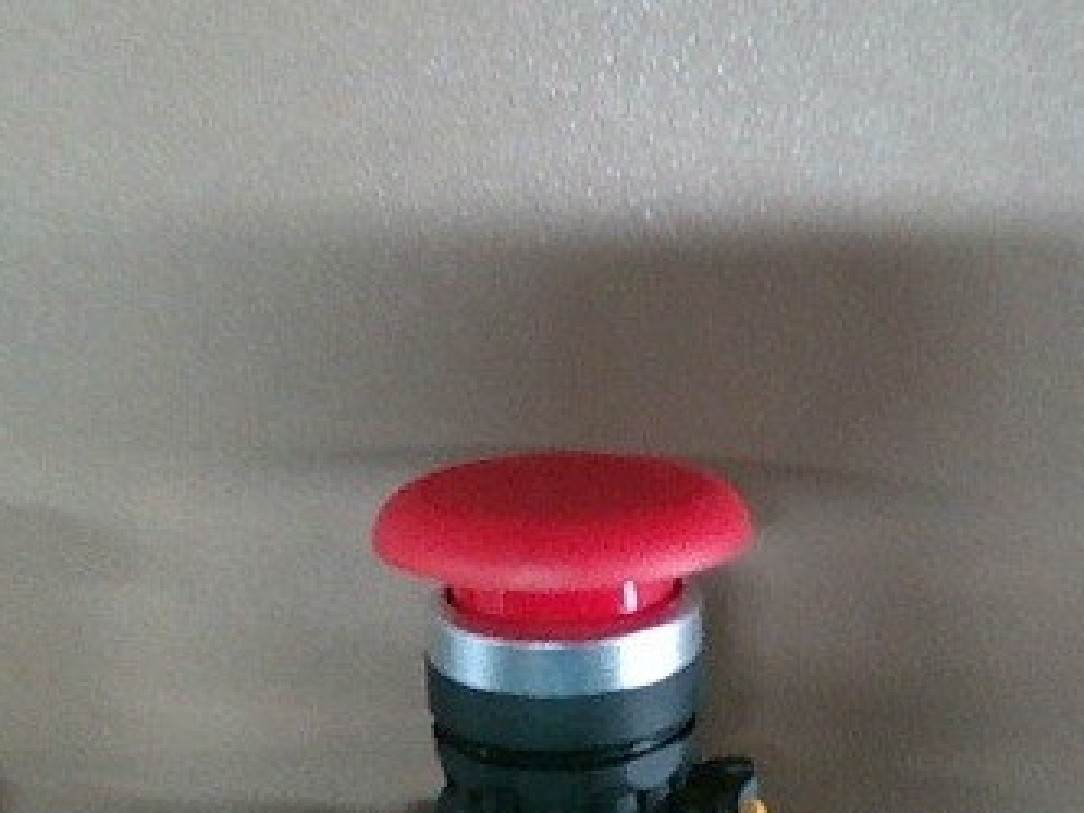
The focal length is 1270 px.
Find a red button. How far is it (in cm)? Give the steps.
Position in the image: (537, 540)
Edges: (381, 554), (749, 521)
Size in the image = √((749 − 381)² + (554 − 521)²) = 369 px
Real size ≈ 3.9 cm
Distance from the camera = focal length × real size / size in the image = 1270 × 3.9 / 369 = 13.4 cm
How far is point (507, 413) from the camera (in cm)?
15.3
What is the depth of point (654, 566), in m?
0.128
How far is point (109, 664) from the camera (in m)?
0.165
